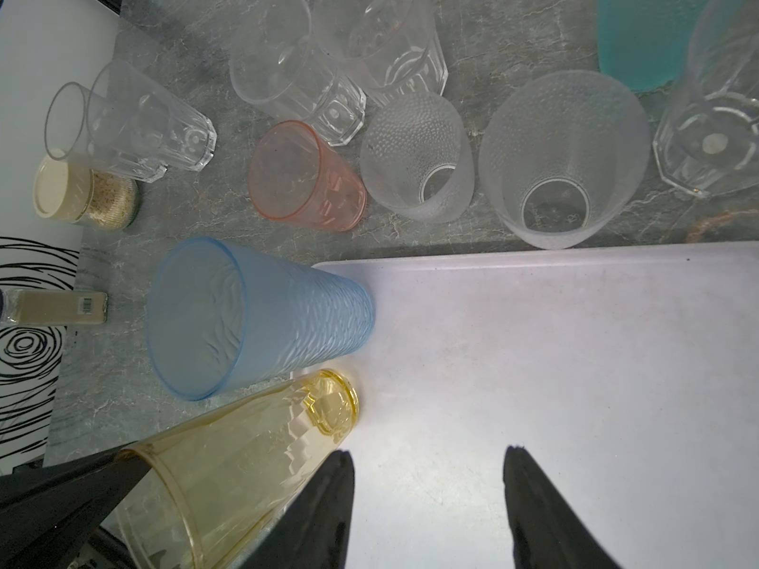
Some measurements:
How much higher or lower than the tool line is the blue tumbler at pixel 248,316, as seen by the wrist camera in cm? 0.2 centimetres up.
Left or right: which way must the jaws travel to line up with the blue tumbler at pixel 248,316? Left.
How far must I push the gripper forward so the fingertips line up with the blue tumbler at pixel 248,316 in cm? 7.3 centimetres.
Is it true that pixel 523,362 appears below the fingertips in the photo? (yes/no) No.
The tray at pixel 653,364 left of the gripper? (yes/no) No.
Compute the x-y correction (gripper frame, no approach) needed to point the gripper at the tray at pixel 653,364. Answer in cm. 15.3 centimetres right / 5.3 centimetres down.
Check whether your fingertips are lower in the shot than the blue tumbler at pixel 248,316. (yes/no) Yes.
